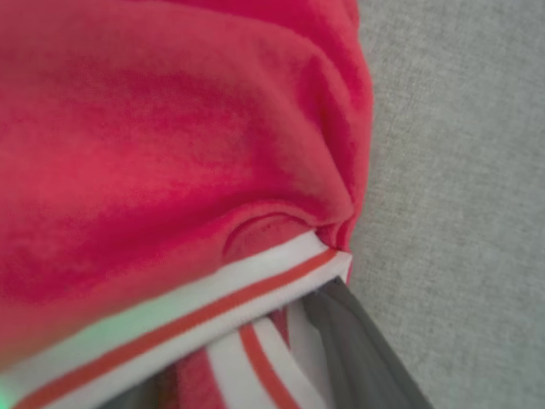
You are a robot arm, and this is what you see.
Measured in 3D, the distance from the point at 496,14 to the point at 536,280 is 84 millimeters.
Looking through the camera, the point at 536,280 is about 92 millimeters away.
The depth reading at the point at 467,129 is 88 millimeters.
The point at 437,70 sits 86 millimeters from the camera.
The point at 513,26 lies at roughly 91 millimeters from the camera.
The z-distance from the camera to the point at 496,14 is 90 millimeters.
